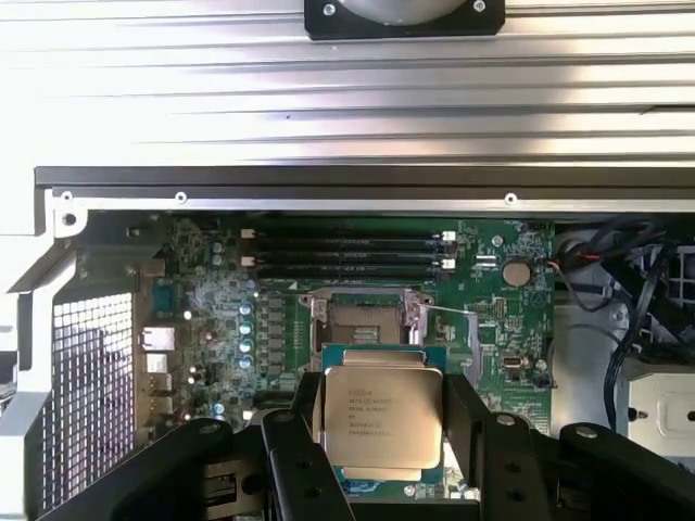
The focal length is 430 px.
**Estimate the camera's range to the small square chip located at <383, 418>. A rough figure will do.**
around 14 centimetres

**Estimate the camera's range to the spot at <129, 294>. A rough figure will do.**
around 29 centimetres

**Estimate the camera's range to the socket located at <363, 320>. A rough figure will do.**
around 32 centimetres

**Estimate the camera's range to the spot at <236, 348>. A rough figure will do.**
around 33 centimetres

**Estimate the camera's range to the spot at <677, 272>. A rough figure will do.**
around 28 centimetres

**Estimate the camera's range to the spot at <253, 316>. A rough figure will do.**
around 33 centimetres

